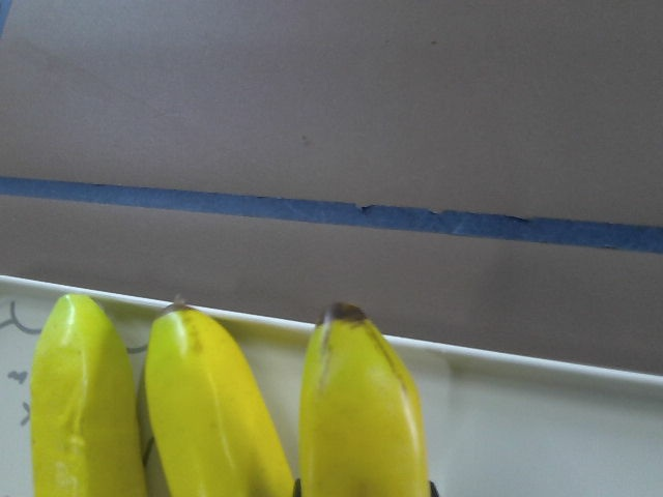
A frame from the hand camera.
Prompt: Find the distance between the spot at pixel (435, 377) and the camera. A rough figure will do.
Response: That's 0.18 meters.

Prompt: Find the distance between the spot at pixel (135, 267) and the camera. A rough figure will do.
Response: That's 0.23 meters.

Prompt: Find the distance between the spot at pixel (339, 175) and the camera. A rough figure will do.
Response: That's 0.21 meters.

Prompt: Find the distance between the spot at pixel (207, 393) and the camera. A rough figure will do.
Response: That's 0.16 meters.

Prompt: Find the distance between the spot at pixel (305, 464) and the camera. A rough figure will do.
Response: That's 0.13 meters.

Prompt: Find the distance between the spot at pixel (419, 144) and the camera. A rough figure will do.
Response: That's 0.20 meters.

